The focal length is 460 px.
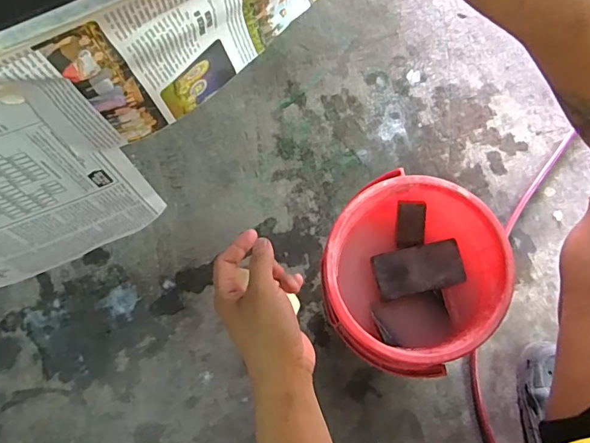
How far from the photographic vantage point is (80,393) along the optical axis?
79.4 cm

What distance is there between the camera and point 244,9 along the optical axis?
0.365 metres

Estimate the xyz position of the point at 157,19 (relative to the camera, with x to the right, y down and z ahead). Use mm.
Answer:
(-89, -132, 310)

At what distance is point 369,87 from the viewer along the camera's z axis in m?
0.921

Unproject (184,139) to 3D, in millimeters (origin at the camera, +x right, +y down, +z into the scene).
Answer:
(-210, -158, 903)

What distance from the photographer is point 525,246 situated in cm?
81.5

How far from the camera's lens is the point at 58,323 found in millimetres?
826

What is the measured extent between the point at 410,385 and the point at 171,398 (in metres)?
0.400

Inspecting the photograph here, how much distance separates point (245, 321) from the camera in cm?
39.9

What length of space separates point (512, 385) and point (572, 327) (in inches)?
12.66

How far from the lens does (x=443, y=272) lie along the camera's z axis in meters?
0.641

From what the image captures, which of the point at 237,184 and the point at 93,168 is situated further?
the point at 237,184

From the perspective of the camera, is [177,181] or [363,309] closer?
[363,309]

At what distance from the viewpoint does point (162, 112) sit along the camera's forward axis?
0.373 metres

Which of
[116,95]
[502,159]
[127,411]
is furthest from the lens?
[502,159]

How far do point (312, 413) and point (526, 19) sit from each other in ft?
1.097

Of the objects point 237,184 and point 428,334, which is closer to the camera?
point 428,334

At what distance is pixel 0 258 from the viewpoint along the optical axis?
1.567 ft

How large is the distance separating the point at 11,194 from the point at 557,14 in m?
0.412

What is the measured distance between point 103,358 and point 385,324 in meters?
0.488

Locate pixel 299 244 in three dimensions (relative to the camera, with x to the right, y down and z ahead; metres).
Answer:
(0.010, 0.042, 0.839)

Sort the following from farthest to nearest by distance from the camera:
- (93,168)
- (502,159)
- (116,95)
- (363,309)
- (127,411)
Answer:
(502,159), (127,411), (363,309), (93,168), (116,95)

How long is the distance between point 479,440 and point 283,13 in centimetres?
71.7
